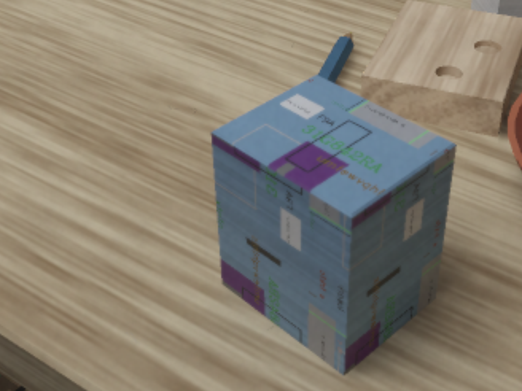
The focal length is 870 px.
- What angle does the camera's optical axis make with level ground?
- 39°.
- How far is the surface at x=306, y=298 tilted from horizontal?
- 90°.
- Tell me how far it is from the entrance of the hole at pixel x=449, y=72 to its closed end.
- 0.5 centimeters.
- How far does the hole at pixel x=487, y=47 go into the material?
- 0.3 centimeters.
